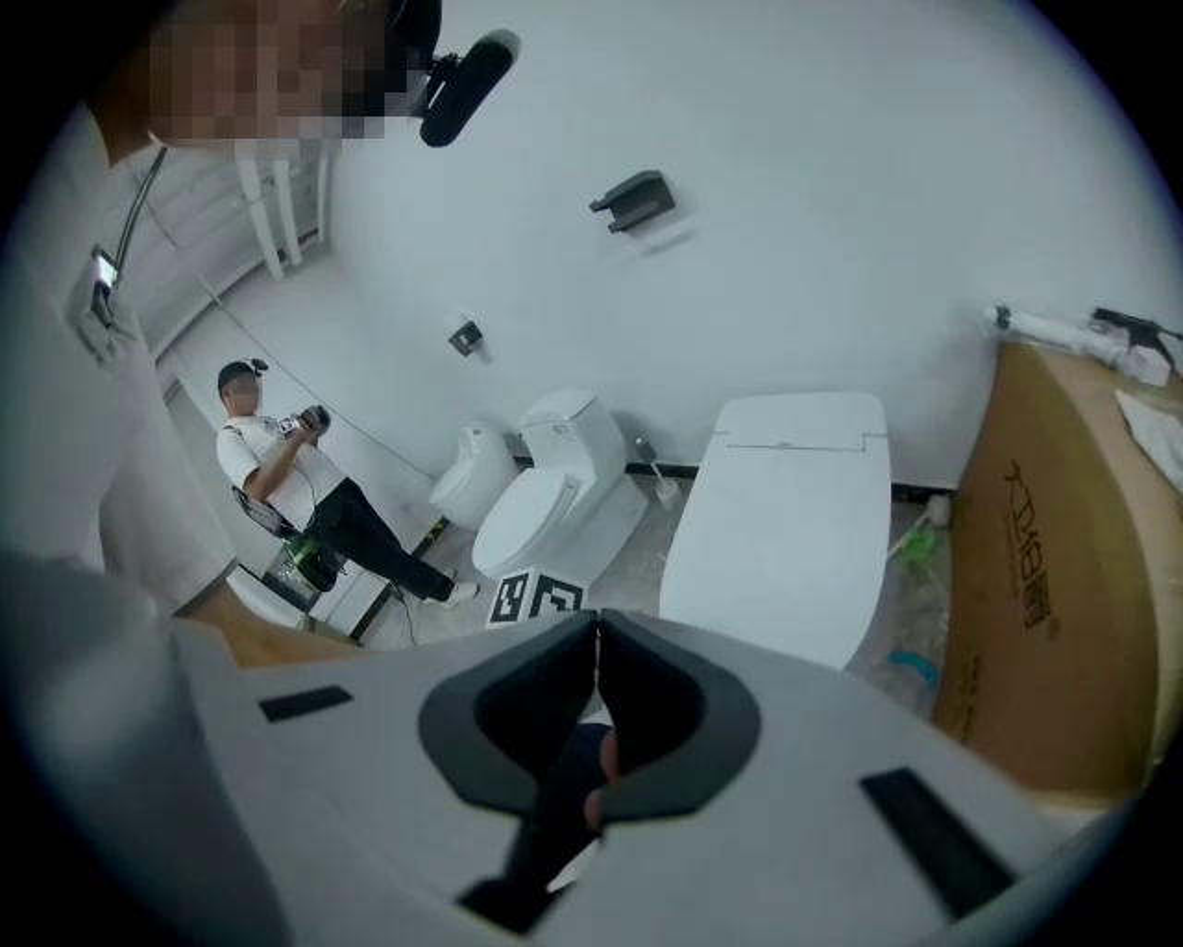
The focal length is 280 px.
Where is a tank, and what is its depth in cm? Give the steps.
Location: (568, 430)
Edge pixels: (573, 391), (573, 467)
Size in pixels = 467 - 391 = 76 px
True size ~ 28.2 cm
Depth = focal length * true size / size in pixels = 280 * 28.2 / 76 = 103.9 cm
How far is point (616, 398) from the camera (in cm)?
116.2
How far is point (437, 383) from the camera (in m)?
2.081
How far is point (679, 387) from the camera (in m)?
0.940
